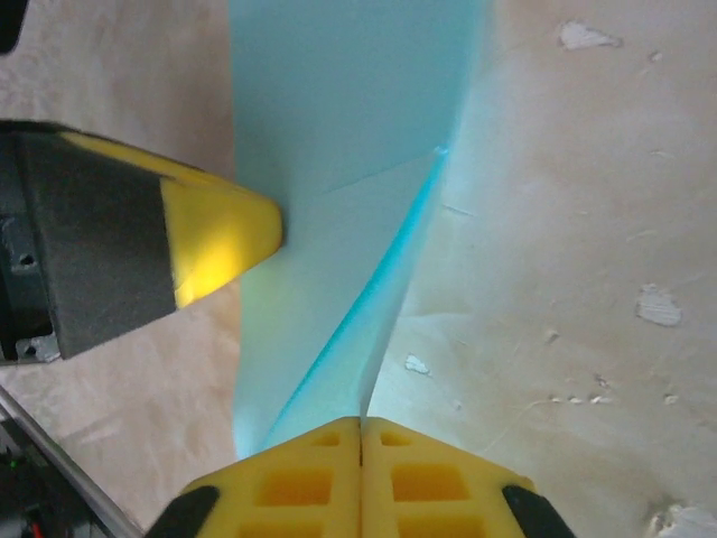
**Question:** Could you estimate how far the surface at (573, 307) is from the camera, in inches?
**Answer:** It's 3.5 inches away.

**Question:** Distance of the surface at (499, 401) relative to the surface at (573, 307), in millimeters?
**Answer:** I'd say 27 millimeters.

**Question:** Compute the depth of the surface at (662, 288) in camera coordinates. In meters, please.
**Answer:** Approximately 0.079 meters.

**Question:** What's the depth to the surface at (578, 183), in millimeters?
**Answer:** It's 88 millimeters away.

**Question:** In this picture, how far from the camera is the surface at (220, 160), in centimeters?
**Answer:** Looks like 16.9 centimeters.

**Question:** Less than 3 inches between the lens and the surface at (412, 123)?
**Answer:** no

